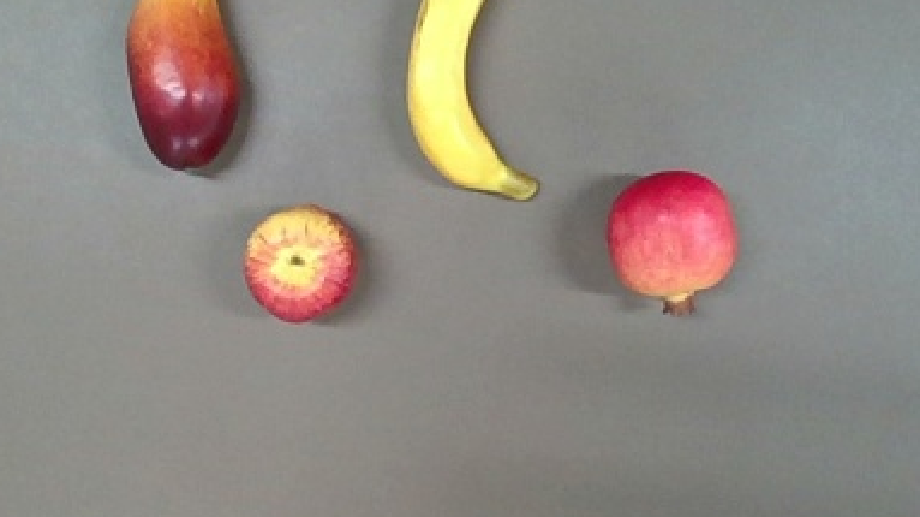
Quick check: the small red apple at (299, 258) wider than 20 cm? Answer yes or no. no
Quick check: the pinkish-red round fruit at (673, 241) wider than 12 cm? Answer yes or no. no
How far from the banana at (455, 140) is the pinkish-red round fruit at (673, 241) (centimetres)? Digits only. 14.4
